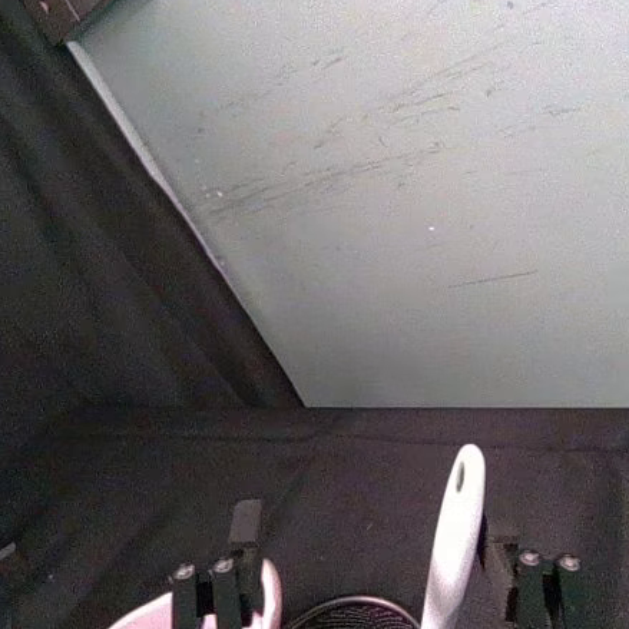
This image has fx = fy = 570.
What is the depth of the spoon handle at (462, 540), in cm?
17.6
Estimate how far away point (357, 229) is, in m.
0.805
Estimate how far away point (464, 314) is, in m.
0.803
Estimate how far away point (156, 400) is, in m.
1.006
